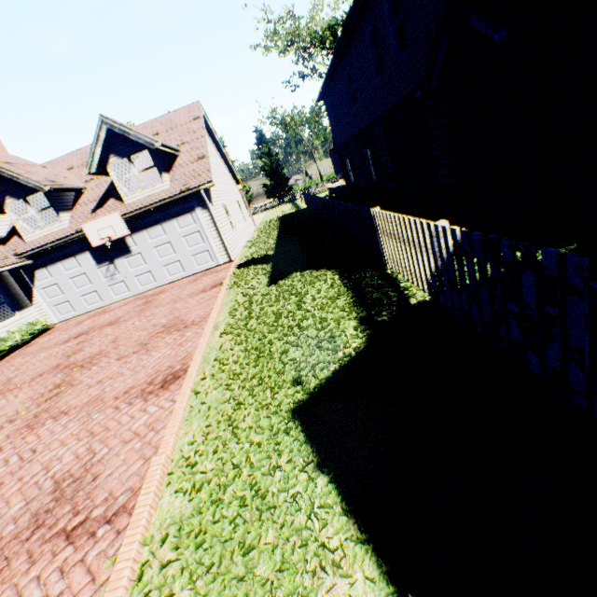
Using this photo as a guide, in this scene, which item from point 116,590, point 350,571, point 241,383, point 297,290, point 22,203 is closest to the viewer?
point 350,571

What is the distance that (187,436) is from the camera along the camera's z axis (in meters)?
4.24

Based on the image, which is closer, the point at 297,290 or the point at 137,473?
the point at 137,473

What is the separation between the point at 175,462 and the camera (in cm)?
390

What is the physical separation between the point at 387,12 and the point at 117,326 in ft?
42.9

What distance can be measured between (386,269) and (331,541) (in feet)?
16.4

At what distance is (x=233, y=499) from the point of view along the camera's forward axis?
10.3 ft

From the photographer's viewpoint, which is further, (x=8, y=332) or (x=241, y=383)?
(x=8, y=332)

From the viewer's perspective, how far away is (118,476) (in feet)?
12.9

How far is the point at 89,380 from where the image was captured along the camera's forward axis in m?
6.93

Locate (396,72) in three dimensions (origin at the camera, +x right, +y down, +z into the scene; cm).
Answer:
(312, -718, 947)

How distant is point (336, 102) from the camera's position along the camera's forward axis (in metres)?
17.6

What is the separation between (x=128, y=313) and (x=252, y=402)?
956 cm

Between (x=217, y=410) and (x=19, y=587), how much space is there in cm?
252

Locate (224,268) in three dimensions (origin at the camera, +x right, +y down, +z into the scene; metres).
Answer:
(-3.34, -1.36, 13.43)

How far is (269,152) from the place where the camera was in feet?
157

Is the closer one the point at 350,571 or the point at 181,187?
the point at 350,571

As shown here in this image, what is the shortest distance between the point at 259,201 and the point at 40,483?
69.8 meters

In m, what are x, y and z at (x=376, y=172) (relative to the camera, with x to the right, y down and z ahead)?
(3.84, -6.24, 14.73)

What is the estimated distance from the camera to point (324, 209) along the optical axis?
47.5 ft

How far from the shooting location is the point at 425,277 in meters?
4.49

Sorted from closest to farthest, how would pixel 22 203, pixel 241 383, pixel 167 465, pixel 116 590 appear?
pixel 116 590, pixel 167 465, pixel 241 383, pixel 22 203

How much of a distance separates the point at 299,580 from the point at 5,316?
17.1m
